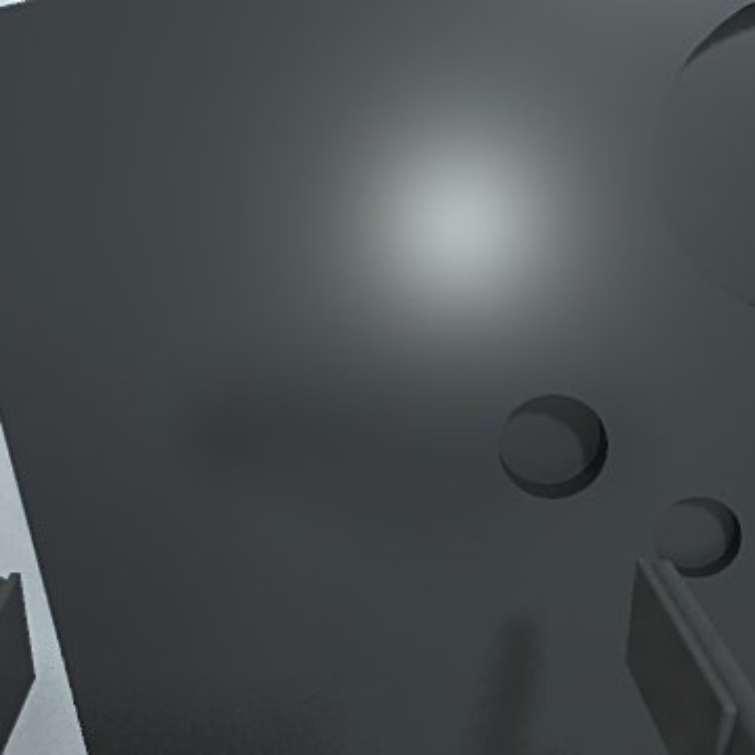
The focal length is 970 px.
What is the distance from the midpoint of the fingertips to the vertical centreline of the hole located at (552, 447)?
3.2 centimetres.
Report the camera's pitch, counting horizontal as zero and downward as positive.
79 deg.
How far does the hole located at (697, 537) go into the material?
0.4 centimetres.
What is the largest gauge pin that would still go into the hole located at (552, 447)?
1.7 centimetres.
